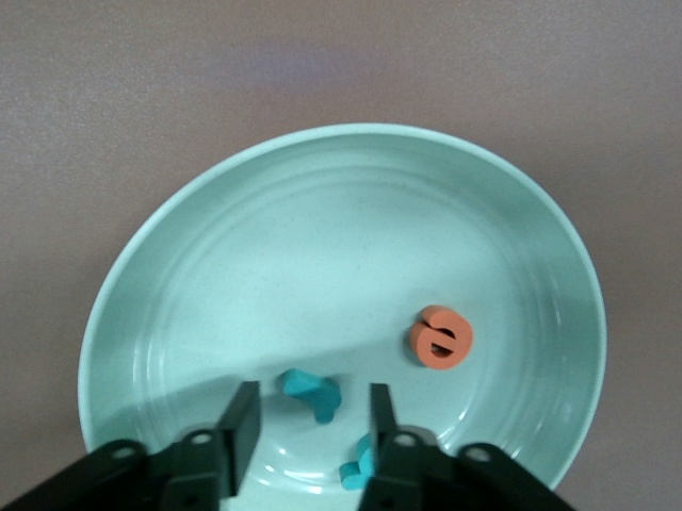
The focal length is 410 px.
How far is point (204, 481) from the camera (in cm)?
9.3
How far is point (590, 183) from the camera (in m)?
0.18
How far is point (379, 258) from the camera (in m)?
0.17
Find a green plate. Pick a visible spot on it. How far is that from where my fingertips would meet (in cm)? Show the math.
Where the fingertips would meet: at (316, 407), depth ≈ 16.4 cm
Green plate: at (320, 245), depth ≈ 16.1 cm
Forward = object depth - fingertip depth = 16.1 - 16.4 = -0.3 cm
Right of the fingertips ≈ 0.2 cm
Down from the fingertips ≈ -6.4 cm
Total distance = √(forward² + right² + down²) = √((-0.3)² + 0.2² + (-6.4)²) = 6.4 cm
